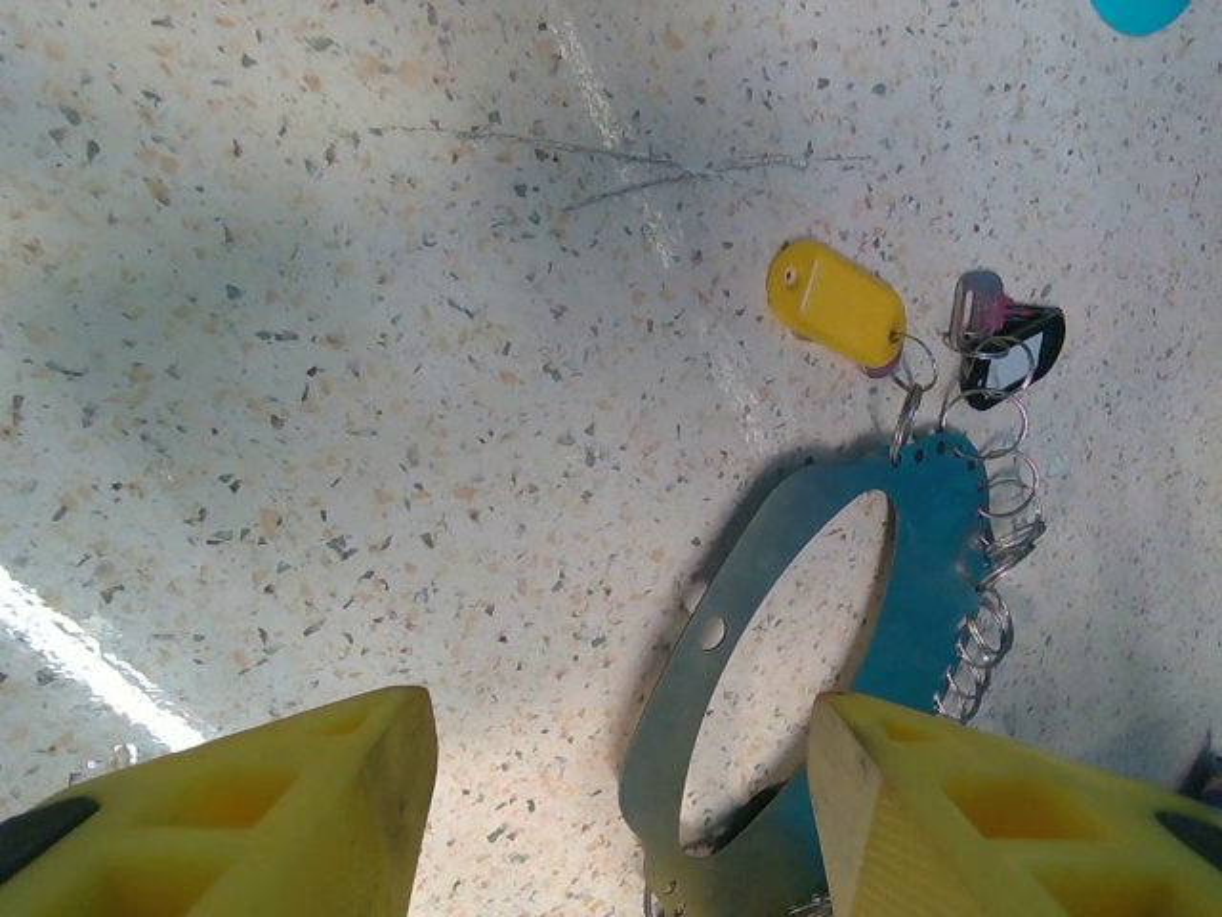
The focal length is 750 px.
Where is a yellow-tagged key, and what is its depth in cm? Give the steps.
Pixel: (821, 295)
Endpoints: (819, 340), (858, 265)
Apparent size = sqrt((858 - 819)**2 + (340 - 265)**2) = 85 px
Actual size ~ 2.1 cm
Depth = focal length * actual size / apparent size = 750 * 2.1 / 85 = 18.5 cm
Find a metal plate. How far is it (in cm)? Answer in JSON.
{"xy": [770, 870], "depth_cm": 22.8}
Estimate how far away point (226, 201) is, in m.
0.125
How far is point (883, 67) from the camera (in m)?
0.184
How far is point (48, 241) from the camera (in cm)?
11.6
